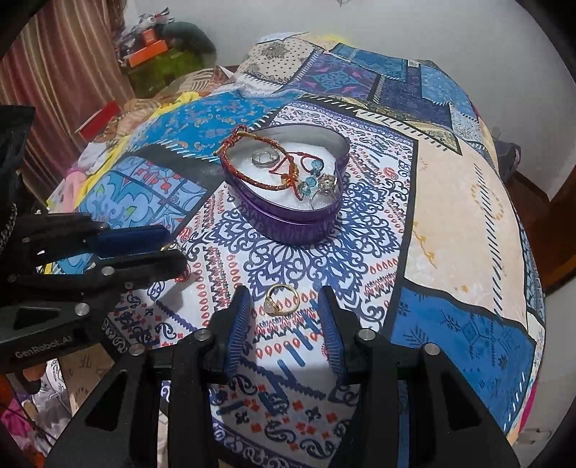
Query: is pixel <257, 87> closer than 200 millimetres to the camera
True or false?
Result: False.
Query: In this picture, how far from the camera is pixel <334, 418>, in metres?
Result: Close to 0.075 metres.
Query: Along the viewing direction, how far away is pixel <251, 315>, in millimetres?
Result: Estimated at 120 millimetres.
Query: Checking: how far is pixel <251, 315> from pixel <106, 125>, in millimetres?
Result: ~1220 millimetres
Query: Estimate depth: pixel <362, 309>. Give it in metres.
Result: Roughly 0.116 metres.
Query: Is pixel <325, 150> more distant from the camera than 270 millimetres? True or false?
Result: False.
